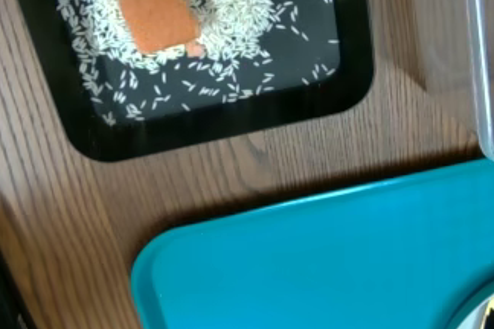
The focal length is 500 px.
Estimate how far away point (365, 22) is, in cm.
30.8
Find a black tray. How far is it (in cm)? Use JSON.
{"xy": [299, 102], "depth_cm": 32.9}
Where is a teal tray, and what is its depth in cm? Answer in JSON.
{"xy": [299, 294], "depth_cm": 39.4}
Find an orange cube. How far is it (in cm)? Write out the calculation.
Location: (163, 26)
Edge pixels: (130, 27), (187, 6)
Span in the image = sqrt((187 - 130)^2 + (27 - 6)^2) = 61 px
Physical span: about 3.5 cm
Depth = focal length * physical span / span in the image = 500 * 3.5 / 61 = 28.7 cm
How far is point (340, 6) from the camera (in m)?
0.313
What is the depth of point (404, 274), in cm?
39.7
